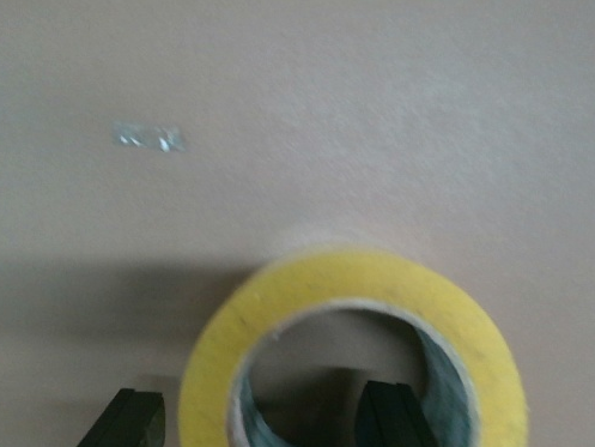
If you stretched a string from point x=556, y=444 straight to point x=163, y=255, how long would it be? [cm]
~18 cm
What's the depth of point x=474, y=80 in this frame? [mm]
~182 mm
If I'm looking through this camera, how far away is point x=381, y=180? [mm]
~183 mm
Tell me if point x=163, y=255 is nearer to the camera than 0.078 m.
No
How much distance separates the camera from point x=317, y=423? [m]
~0.18 m
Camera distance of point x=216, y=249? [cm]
~18 cm
